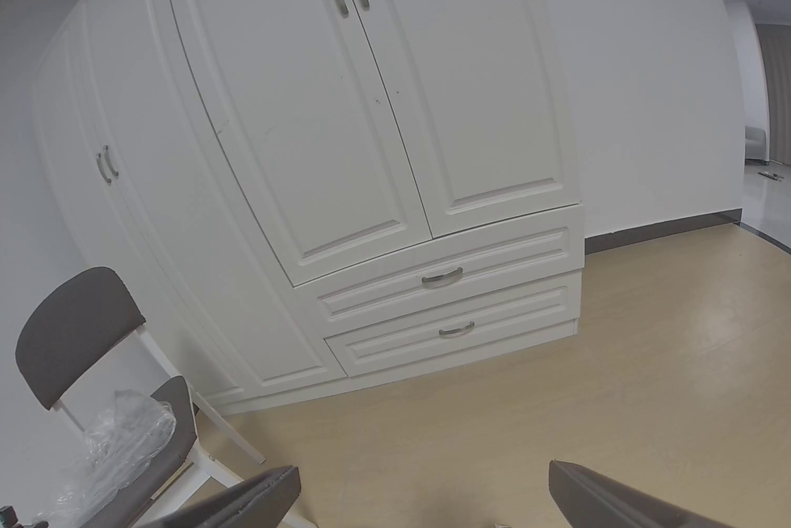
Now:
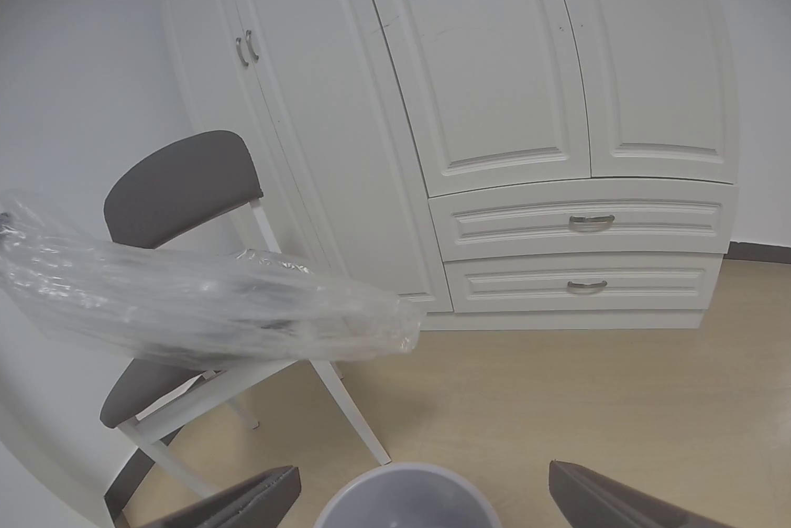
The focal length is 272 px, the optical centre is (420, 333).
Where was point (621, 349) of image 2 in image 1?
[504, 375]
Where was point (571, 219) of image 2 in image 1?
[424, 280]
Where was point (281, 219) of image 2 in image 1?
[174, 327]
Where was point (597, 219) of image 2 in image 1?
[448, 274]
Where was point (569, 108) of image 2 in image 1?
[397, 181]
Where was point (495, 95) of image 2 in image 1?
[328, 184]
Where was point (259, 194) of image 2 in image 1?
[142, 321]
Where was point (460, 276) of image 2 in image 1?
[343, 346]
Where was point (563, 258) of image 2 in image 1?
[427, 312]
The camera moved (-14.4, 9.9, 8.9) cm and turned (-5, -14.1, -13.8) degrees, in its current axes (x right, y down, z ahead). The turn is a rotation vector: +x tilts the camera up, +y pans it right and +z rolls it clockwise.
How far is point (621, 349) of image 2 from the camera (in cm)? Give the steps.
Match in image 1: (504, 375)
Lens distortion: too large to triangulate
Depth by eye ≈ 66.1 cm
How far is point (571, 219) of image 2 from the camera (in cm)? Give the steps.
Match in image 1: (424, 280)
Lens distortion: too large to triangulate
Depth by eye ≈ 56.6 cm
